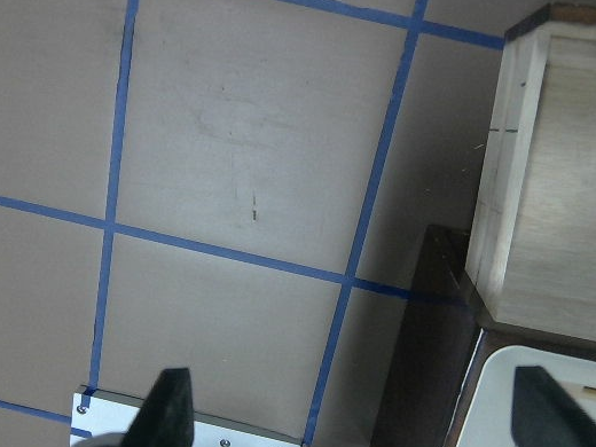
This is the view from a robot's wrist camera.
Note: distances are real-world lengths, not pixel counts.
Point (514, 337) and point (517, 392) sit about 16.4 cm from each other.
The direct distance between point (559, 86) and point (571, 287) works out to 13.5 cm.
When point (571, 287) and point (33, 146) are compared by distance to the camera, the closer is point (571, 287).
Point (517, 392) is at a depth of 13.8 cm.
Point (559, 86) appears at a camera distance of 34.1 cm.
